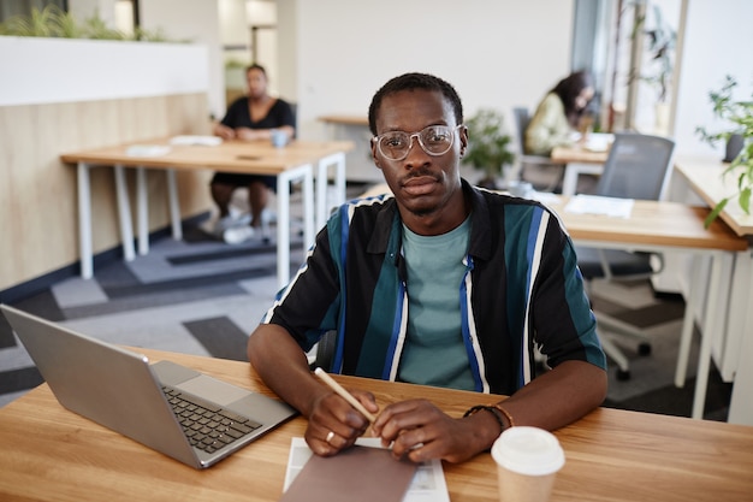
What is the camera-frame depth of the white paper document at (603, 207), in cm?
300.2
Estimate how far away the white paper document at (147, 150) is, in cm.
419.1
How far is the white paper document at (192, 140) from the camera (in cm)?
475.8
